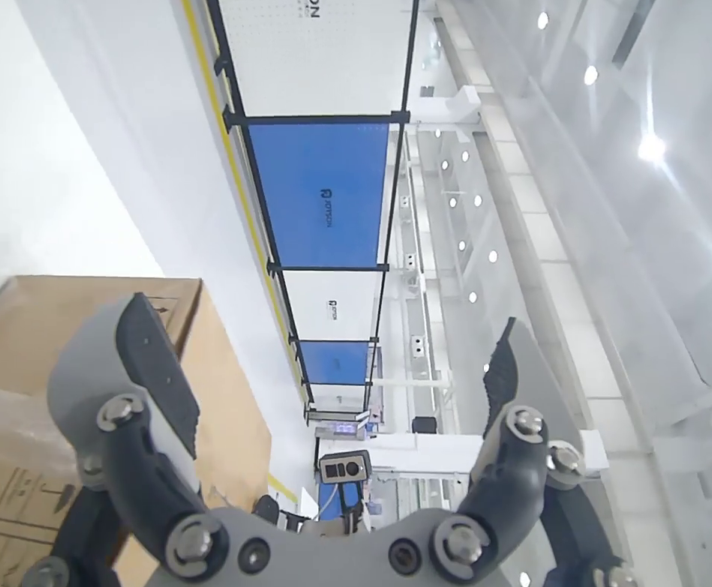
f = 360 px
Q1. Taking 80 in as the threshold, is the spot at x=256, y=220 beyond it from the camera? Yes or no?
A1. Yes

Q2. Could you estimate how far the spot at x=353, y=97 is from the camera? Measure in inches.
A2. Looks like 86.7 in.

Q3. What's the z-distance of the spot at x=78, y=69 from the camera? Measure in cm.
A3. Looks like 104.7 cm.

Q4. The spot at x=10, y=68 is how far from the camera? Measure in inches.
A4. Roughly 10.0 in from the viewpoint.

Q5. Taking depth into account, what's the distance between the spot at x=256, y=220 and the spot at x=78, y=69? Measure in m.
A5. About 1.904 m, straight-line.

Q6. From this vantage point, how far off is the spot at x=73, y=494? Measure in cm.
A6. The spot at x=73, y=494 sits about 15.8 cm away.

